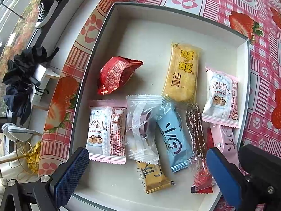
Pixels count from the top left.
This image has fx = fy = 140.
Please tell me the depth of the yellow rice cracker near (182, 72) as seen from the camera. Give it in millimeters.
160 mm
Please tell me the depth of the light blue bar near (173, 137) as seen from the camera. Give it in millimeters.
160 mm
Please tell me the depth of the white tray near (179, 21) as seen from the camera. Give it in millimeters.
170 mm
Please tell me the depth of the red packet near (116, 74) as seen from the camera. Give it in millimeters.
155 mm
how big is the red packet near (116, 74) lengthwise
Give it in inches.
2.3 in
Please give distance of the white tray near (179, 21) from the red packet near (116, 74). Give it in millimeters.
121 mm
